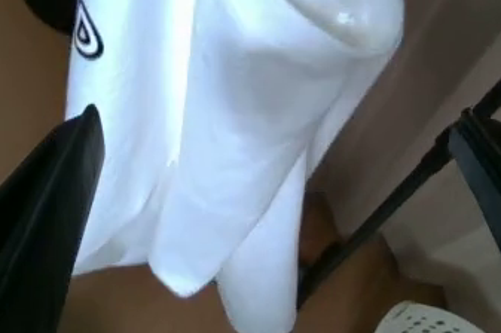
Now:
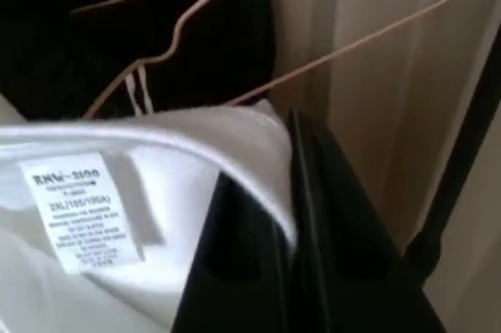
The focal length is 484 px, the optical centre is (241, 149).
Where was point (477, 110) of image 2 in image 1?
out of view
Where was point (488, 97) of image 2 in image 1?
out of view
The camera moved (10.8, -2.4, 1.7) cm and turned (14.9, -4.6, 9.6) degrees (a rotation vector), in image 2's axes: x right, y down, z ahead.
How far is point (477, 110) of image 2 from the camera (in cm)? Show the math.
Match in image 1: out of view, so can't triangulate
Depth ~ 35.5 cm
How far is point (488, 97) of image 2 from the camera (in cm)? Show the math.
Match in image 1: out of view, so can't triangulate
Depth ~ 34.5 cm
